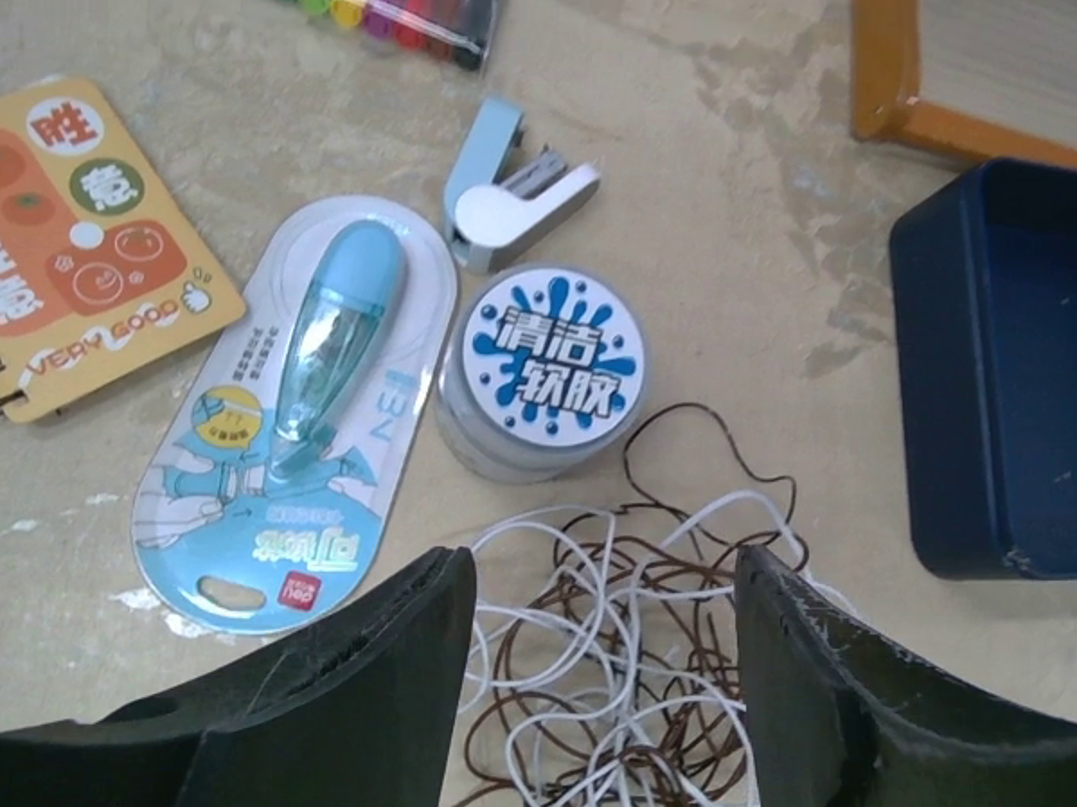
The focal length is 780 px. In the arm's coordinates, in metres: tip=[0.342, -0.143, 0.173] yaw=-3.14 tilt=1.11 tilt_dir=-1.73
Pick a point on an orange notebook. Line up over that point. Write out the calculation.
Orange notebook: pixel (62, 274)
Going straight down, the gripper lands at: (487, 596)
Gap right in the picture ≈ -0.150 m
Gap up in the picture ≈ 0.102 m
Picture right, in the arm's axes = (cos(yaw), sin(yaw)) = (cos(-3.14), sin(-3.14)) = (-1.000, -0.002)
Picture up, in the arm's axes = (-sin(yaw), cos(yaw)) = (0.002, -1.000)
Move = gap right × picture right + gap up × picture up = -0.150 × (-1.000, -0.002) + 0.102 × (0.002, -1.000) = (0.150, -0.102) m
Target = tip + move = (0.342, -0.143) + (0.150, -0.102) = (0.492, -0.245) m
Length of the move = √(0.150² + (-0.102)²) = 0.181 m
Lined up before moving (within 0.02 m)? 0.181 ≥ 0.02, so no
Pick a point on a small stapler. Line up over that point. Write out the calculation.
Small stapler: pixel (506, 211)
Going straight down, the gripper lands at: (487, 596)
Gap right in the picture ≈ -0.006 m (measured in the arm's xy plane; from this camera angle, the point appears right of the landing spot)
Gap up in the picture ≈ 0.142 m
Picture right, in the arm's axes = (cos(yaw), sin(yaw)) = (cos(-3.14), sin(-3.14)) = (-1.000, -0.002)
Picture up, in the arm's axes = (-sin(yaw), cos(yaw)) = (0.002, -1.000)
Move = gap right × picture right + gap up × picture up = -0.006 × (-1.000, -0.002) + 0.142 × (0.002, -1.000) = (0.006, -0.142) m
Target = tip + move = (0.342, -0.143) + (0.006, -0.142) = (0.348, -0.285) m
Length of the move = √(0.006² + (-0.142)²) = 0.142 m
Lined up before moving (within 0.02 m)? 0.142 ≥ 0.02, so no
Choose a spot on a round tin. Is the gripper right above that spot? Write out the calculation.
Round tin: pixel (543, 371)
Going straight down, the gripper lands at: (487, 596)
Gap right in the picture ≈ 0.004 m
Gap up in the picture ≈ 0.067 m
Picture right, in the arm's axes = (cos(yaw), sin(yaw)) = (cos(-3.14), sin(-3.14)) = (-1.000, -0.002)
Picture up, in the arm's axes = (-sin(yaw), cos(yaw)) = (0.002, -1.000)
Move = gap right × picture right + gap up × picture up = 0.004 × (-1.000, -0.002) + 0.067 × (0.002, -1.000) = (-0.004, -0.067) m
Target = tip + move = (0.342, -0.143) + (-0.004, -0.067) = (0.338, -0.210) m
Length of the move = √((-0.004)² + (-0.067)²) = 0.067 m
Lined up (within 0.02 m)? 0.067 ≥ 0.02, so no
